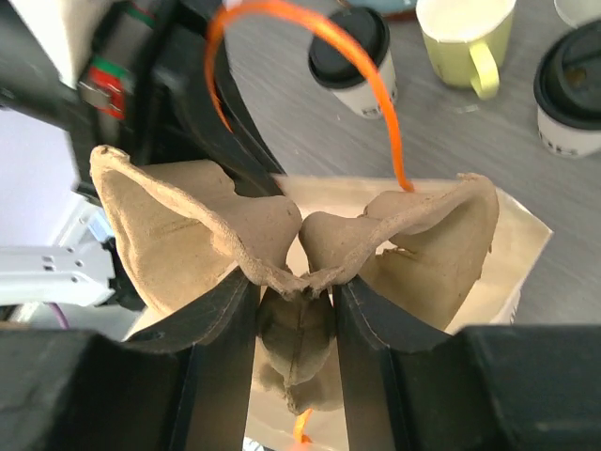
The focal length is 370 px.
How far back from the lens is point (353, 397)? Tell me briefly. Depth: 8.7 cm.
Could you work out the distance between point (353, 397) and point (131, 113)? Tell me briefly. Straight line: 11.0 cm.
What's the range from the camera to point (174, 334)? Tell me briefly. The camera is 7.3 cm from point (174, 334).
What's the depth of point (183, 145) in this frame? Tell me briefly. Estimated at 17.0 cm.
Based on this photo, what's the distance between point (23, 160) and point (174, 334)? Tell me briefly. Around 68.9 cm.
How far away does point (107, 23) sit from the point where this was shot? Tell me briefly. Its depth is about 11.4 cm.
